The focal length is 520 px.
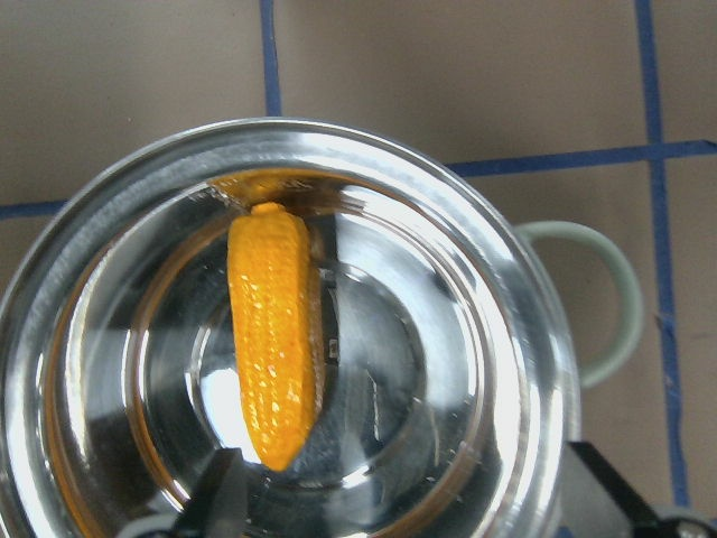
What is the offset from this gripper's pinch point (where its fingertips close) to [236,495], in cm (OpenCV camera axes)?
(-4.5, 0.1, -2.3)

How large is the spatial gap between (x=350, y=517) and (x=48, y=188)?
0.286 metres

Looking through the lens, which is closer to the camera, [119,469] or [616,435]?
[119,469]

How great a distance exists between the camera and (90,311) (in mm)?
244

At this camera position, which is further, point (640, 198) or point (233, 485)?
point (640, 198)

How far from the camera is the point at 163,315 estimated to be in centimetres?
27.7

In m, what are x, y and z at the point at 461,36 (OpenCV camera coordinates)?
(0.061, -0.147, 0.331)

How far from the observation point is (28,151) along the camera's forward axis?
1.142 ft

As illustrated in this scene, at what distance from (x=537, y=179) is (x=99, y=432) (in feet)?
0.932

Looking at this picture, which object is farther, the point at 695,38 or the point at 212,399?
the point at 695,38

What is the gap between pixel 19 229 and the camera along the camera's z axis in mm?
347

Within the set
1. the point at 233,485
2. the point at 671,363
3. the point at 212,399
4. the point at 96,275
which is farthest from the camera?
the point at 671,363

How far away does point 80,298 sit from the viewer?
0.777 ft

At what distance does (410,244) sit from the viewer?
27.6 cm

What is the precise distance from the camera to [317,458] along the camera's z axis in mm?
296

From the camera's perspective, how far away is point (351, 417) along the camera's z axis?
29.7 cm

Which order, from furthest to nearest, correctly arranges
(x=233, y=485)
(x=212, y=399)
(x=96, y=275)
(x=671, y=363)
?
1. (x=671, y=363)
2. (x=212, y=399)
3. (x=96, y=275)
4. (x=233, y=485)

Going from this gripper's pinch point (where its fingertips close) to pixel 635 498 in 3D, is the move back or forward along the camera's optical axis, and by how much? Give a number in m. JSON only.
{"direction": "back", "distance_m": 0.044}

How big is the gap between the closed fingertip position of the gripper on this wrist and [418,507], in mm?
127

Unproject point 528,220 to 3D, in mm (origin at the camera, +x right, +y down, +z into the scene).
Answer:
(103, -29, 326)

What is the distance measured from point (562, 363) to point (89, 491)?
217 mm

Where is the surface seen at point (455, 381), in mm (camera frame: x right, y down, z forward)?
(49, 63, 281)

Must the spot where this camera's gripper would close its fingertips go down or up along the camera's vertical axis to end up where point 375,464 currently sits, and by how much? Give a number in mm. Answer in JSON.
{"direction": "down", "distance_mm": 53}

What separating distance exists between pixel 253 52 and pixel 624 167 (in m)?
0.249

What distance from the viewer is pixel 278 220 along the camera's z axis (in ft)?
0.830

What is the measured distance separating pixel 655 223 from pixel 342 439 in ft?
0.763

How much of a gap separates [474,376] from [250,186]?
0.149m
